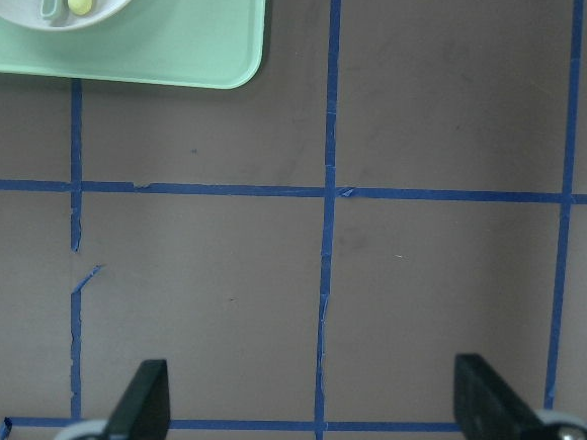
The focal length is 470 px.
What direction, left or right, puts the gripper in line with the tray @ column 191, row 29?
Should be left.

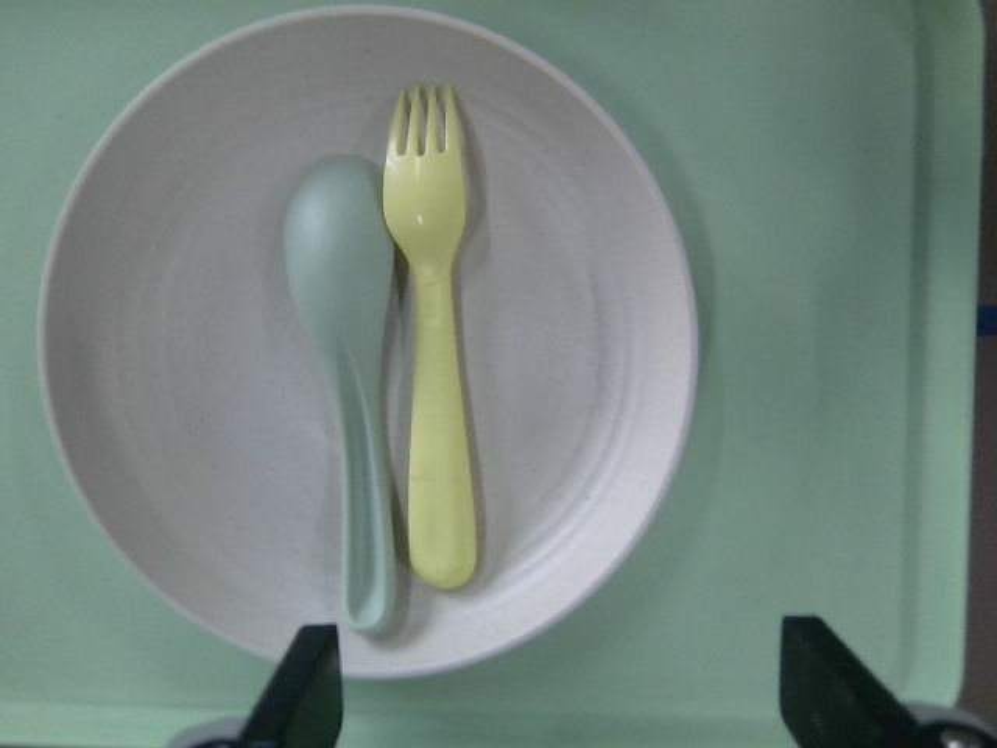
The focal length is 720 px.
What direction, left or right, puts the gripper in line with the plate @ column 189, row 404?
Should be left.

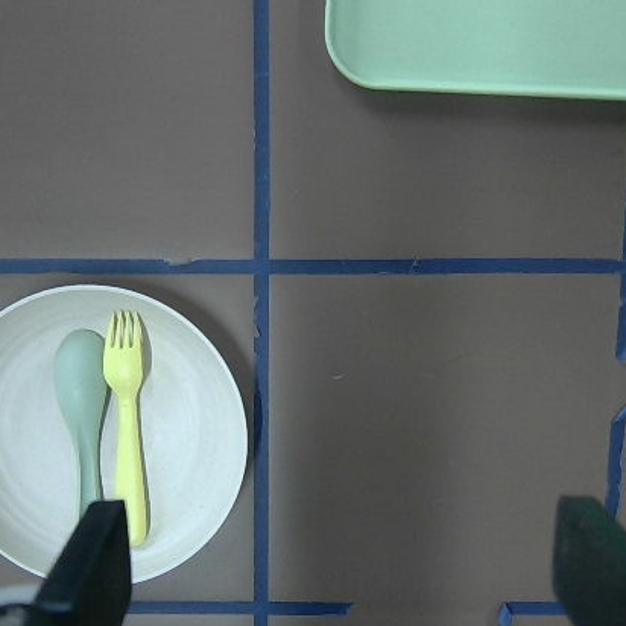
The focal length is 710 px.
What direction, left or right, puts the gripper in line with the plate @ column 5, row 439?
Should be left.

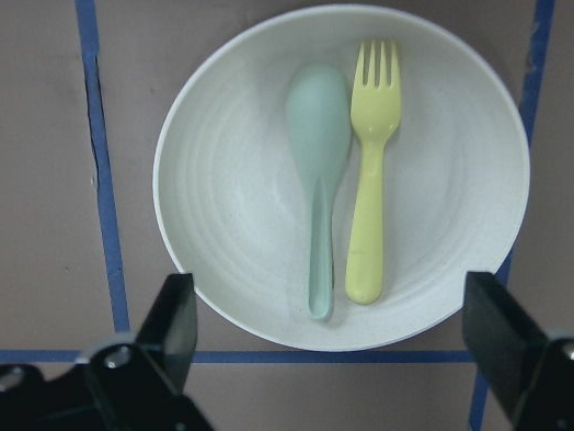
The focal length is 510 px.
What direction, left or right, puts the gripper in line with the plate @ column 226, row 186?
Should be left.

